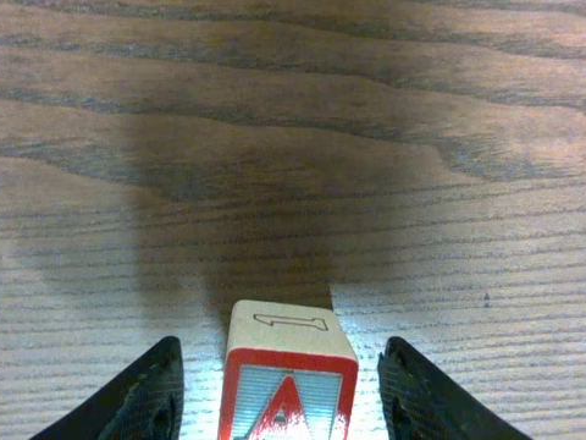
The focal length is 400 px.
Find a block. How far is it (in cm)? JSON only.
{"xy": [291, 361], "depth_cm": 8.6}
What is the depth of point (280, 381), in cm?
8.6
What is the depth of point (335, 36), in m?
0.11
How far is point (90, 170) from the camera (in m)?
0.11
